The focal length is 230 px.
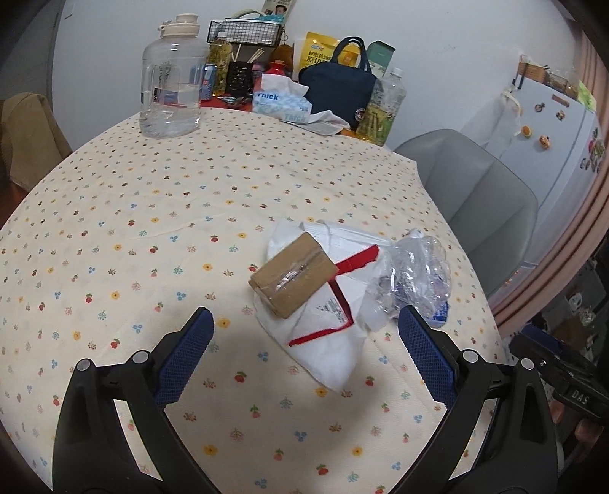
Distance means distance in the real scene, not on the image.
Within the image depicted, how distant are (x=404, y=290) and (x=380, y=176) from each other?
313mm

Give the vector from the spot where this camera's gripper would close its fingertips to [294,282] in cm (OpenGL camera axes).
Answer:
(-0.6, 1.2, -0.2)

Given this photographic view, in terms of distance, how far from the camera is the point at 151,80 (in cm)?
24.4

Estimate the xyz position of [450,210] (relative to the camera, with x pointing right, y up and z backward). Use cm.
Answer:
(41.7, 9.4, -57.0)

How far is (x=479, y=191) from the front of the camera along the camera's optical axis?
0.506m

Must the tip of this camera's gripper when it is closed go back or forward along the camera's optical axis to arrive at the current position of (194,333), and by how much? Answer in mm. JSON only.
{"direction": "back", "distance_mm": 43}

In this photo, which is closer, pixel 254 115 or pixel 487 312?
pixel 487 312

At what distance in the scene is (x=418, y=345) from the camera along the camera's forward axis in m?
0.085

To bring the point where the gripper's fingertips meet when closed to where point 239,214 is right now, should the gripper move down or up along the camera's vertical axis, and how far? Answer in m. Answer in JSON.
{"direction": "up", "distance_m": 0.063}

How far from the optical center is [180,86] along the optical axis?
0.906 feet

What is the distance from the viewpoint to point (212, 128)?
0.377 meters

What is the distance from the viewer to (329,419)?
117mm

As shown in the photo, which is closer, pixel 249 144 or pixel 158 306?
pixel 158 306

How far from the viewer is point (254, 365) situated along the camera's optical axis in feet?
0.435

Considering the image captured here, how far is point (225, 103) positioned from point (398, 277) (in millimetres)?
643

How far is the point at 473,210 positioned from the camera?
0.515 meters

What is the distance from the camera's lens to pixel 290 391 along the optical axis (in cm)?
12.6

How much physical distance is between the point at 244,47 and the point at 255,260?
0.821m

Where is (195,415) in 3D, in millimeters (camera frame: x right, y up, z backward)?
(-63, -100, -98)

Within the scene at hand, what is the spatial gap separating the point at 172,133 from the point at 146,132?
0.051 metres

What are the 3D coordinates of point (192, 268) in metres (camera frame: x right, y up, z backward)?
(-0.089, -0.020, -0.169)

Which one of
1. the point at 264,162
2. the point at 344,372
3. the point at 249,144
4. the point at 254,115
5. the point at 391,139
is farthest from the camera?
the point at 391,139

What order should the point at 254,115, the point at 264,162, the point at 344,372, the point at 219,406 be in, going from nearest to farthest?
the point at 219,406 → the point at 344,372 → the point at 264,162 → the point at 254,115

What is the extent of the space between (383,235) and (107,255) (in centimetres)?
29.2

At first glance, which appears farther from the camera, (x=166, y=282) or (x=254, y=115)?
(x=254, y=115)

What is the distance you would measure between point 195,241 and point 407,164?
1.735ft

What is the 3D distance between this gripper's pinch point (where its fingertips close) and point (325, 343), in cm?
3.4
